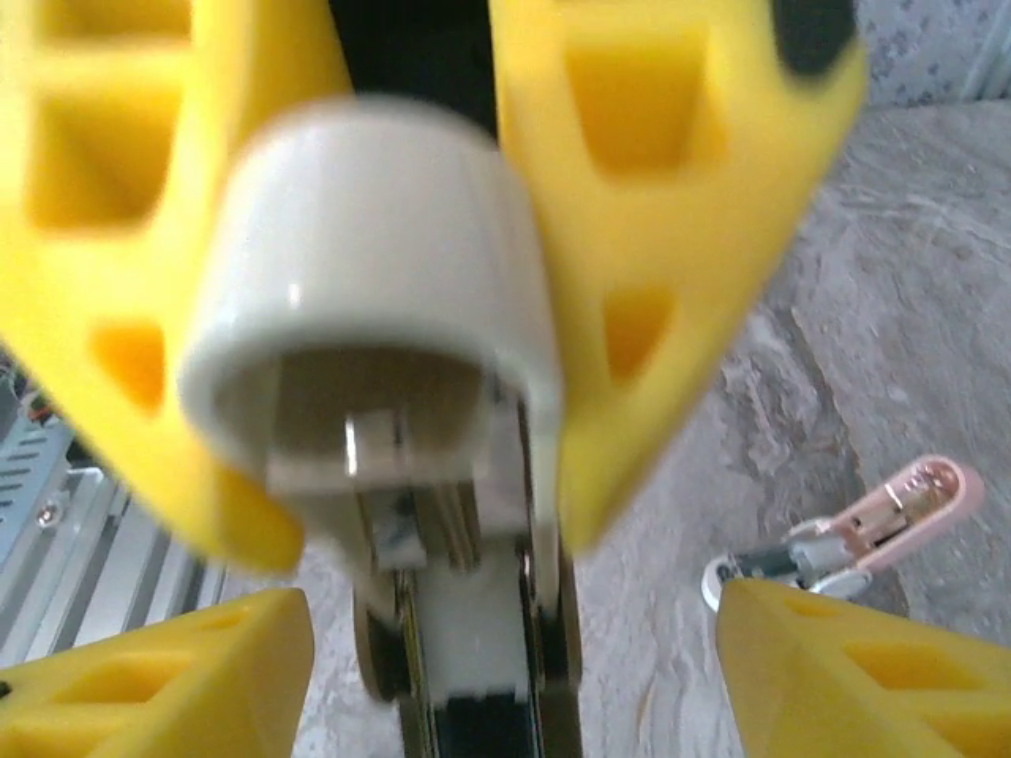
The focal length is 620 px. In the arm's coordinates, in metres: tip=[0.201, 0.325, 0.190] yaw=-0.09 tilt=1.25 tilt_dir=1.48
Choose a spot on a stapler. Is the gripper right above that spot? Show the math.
Stapler: at (372, 285)
Where the gripper would land: (514, 613)
Offset right in the image ≈ -0.005 m
Offset up in the image ≈ -0.020 m, after correcting for the viewing angle (in raw pixels, the point is above the landing spot)
Image right, in the arm's axes = (cos(yaw), sin(yaw)) = (cos(-0.09), sin(-0.09)) = (0.996, -0.090)
Image up, in the arm's axes = (-sin(yaw), cos(yaw)) = (0.090, 0.996)
Move = offset right × image right + offset up × image up = -0.005 × (0.996, -0.090) + (-0.020) × (0.090, 0.996) = (-0.007, -0.019) m
Target = tip + move = (0.201, 0.325) + (-0.007, -0.019) = (0.194, 0.306) m
Distance to move = √((-0.007)² + (-0.019)²) = 0.02025 m
Lined up (within 0.02 m)? 0.02025 ≥ 0.02, so no
